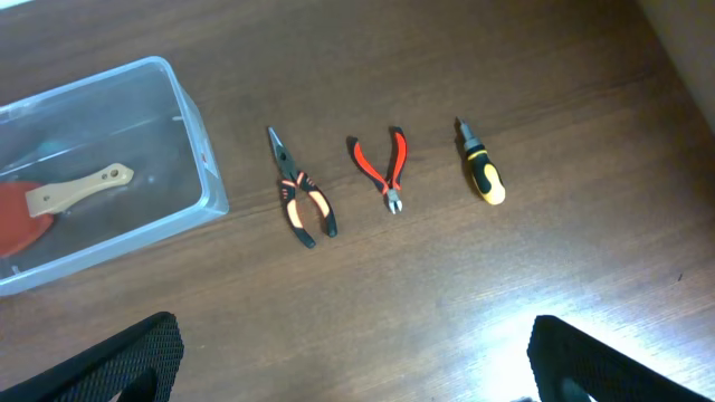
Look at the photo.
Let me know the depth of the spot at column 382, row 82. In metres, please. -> 0.502 metres.
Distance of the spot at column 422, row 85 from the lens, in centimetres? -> 50.0 centimetres.
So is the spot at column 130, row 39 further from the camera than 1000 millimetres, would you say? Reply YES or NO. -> NO.
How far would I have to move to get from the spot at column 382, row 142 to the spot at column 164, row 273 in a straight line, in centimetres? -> 32.4 centimetres.
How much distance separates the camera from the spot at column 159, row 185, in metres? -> 0.475 metres.
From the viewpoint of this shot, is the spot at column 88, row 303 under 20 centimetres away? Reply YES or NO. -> NO.
